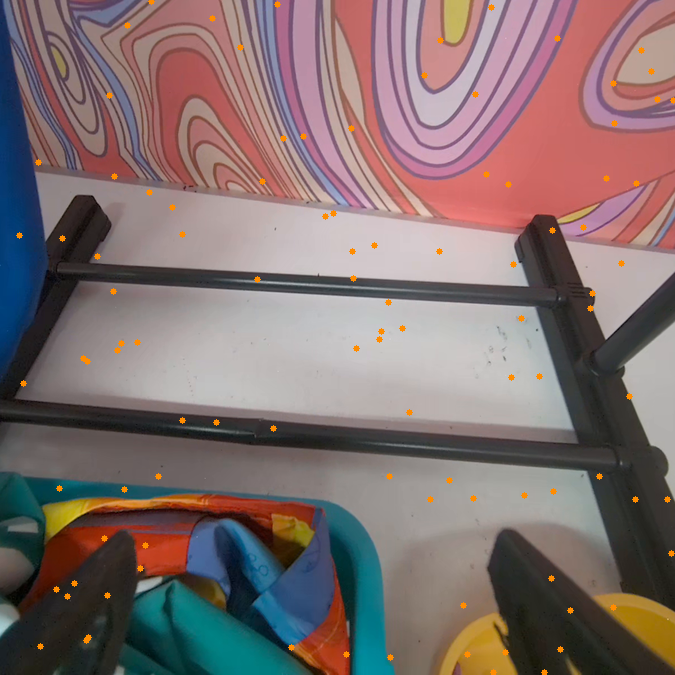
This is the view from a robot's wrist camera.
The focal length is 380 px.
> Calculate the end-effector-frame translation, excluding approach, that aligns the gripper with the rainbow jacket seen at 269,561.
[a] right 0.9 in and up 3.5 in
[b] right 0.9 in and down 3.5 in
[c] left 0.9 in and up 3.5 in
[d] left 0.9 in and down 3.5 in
[d] left 0.9 in and down 3.5 in
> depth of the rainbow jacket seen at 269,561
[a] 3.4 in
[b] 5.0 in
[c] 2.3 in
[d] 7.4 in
[d] 7.4 in
